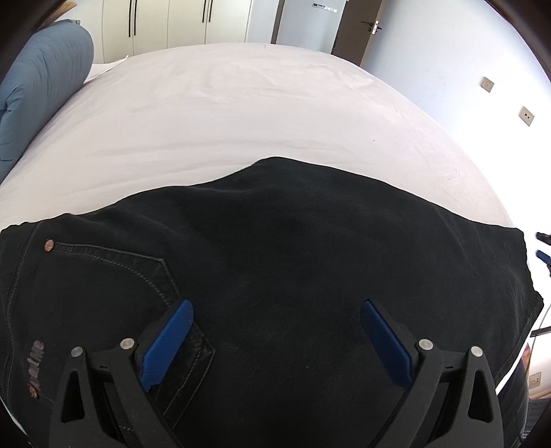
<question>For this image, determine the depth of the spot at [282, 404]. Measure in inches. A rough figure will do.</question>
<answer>3 inches</answer>
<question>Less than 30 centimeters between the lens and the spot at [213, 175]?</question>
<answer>yes</answer>
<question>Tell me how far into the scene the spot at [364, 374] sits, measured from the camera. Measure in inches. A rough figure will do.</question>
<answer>4 inches</answer>
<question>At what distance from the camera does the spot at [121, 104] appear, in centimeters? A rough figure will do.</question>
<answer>24 centimeters</answer>
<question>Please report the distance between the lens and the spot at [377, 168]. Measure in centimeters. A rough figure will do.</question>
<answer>23 centimeters</answer>
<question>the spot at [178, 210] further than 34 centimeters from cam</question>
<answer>no</answer>
